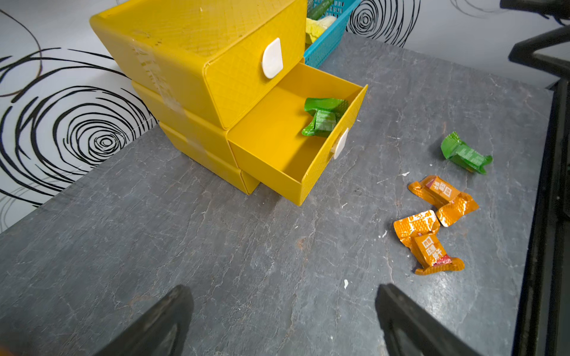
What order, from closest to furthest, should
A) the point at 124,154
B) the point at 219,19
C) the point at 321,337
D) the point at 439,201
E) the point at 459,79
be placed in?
the point at 219,19
the point at 321,337
the point at 439,201
the point at 124,154
the point at 459,79

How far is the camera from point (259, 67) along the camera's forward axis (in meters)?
0.236

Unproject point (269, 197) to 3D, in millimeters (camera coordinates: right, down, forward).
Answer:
(-24, 31, 362)

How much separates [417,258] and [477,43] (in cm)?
60.9

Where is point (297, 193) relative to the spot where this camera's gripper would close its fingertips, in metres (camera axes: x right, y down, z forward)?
(0.017, -0.035, 0.140)

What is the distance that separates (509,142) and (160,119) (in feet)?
2.187

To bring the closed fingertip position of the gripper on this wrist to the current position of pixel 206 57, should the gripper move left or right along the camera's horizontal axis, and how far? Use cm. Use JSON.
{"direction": "left", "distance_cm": 7.0}

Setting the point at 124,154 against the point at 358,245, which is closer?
the point at 358,245

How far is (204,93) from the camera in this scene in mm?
199

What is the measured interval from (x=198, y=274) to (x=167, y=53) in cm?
27.3

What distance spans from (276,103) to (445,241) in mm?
348

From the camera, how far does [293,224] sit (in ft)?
1.095

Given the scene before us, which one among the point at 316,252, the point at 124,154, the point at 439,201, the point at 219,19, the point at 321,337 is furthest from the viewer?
the point at 124,154

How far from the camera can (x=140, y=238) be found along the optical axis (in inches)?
13.18

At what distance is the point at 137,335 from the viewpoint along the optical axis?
6.3 centimetres

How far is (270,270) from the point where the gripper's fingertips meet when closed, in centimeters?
21.9

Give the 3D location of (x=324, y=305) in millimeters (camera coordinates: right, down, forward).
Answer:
(57, 162, 273)

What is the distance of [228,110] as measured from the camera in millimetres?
223

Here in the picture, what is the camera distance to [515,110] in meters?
0.441

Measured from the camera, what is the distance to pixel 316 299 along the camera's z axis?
0.277m

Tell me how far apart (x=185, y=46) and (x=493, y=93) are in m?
0.662

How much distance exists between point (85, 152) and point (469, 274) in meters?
0.717

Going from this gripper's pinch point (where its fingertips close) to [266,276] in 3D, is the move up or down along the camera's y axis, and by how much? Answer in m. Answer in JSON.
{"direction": "down", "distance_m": 0.084}

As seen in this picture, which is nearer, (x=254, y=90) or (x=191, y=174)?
(x=254, y=90)

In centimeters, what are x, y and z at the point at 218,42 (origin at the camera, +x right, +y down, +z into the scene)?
(-6.6, -13.3, 20.5)

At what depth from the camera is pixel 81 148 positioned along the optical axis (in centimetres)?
41.0

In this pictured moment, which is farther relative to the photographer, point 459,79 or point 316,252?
point 459,79
